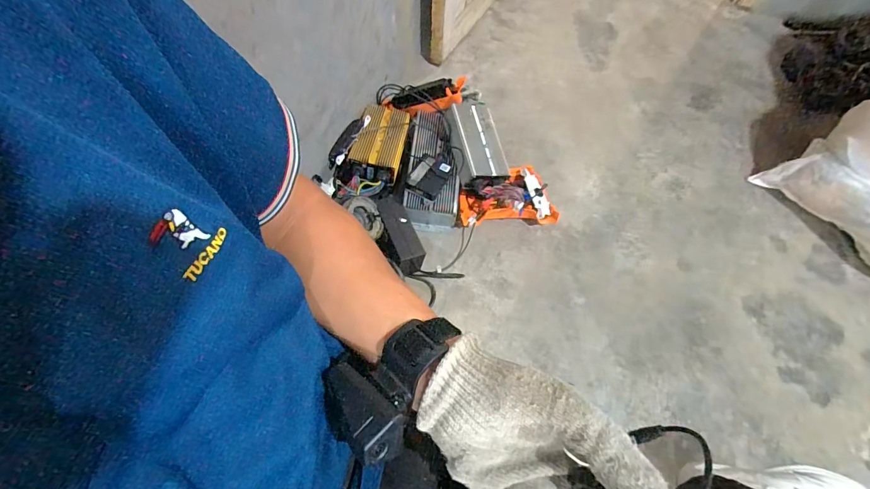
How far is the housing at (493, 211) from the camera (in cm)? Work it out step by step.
Opposite edges: (457, 215), (559, 212)
Physical span ≈ 26.9 cm
Apparent span = √((559 - 457)² + (215 - 212)²) = 102 px
Focal length ≈ 390 px
Distance from the camera = focal length × physical span / apparent span = 390 × 26.9 / 102 = 102.9 cm
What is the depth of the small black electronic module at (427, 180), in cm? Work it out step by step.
Opposite edges: (445, 154), (417, 193)
Physical span ≈ 11.7 cm
Apparent span = √((445 - 417)² + (193 - 154)²) = 48 px
Distance from the camera = focal length × physical span / apparent span = 390 × 11.7 / 48 = 95.1 cm
